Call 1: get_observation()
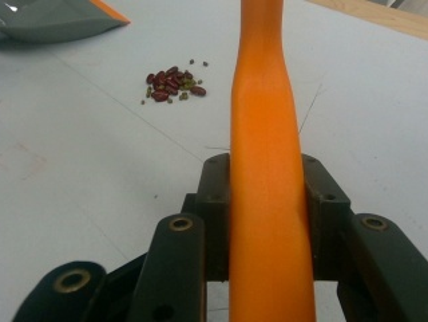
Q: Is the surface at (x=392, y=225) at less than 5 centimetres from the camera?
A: no
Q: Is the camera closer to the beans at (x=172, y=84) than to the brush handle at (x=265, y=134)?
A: no
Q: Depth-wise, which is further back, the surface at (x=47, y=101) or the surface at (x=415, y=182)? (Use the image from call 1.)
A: the surface at (x=47, y=101)
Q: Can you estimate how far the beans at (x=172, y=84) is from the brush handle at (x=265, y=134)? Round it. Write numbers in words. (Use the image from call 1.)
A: twenty-three centimetres
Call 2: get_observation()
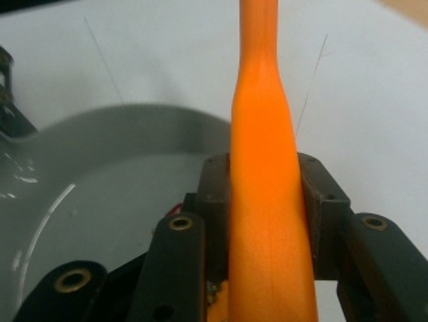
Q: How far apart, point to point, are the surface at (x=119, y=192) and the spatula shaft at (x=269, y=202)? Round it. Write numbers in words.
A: thirteen centimetres
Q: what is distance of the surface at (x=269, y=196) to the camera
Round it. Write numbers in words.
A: nine centimetres
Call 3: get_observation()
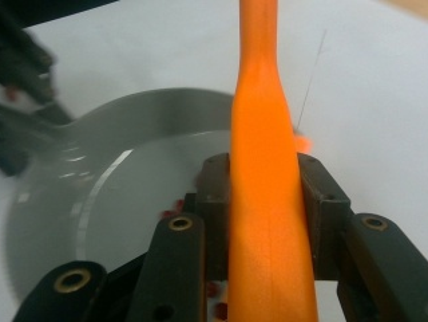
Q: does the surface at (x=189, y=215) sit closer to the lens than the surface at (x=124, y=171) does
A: yes
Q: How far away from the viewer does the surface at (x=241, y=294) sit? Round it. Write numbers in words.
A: seven centimetres
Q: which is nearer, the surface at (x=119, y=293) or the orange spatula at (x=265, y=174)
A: the surface at (x=119, y=293)
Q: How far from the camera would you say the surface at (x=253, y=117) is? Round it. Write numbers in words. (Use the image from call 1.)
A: ten centimetres
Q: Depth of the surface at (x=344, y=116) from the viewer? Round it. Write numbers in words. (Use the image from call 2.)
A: twenty-one centimetres
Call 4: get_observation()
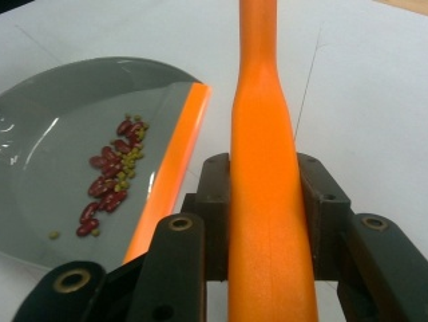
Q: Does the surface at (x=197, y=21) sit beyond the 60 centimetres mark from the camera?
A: no
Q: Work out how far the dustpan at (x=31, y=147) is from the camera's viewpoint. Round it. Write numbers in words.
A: twenty-four centimetres
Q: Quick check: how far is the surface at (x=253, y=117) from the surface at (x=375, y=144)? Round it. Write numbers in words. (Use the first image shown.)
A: nineteen centimetres
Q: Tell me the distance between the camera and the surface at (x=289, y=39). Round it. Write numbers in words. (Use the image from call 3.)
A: thirty centimetres
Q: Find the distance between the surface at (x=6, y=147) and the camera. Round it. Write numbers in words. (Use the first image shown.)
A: twenty-seven centimetres
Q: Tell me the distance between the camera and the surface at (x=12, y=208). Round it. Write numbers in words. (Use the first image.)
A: twenty-three centimetres
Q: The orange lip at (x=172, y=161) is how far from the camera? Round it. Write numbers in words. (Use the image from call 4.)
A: twenty-two centimetres
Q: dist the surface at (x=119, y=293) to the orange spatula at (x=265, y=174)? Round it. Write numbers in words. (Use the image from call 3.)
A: five centimetres
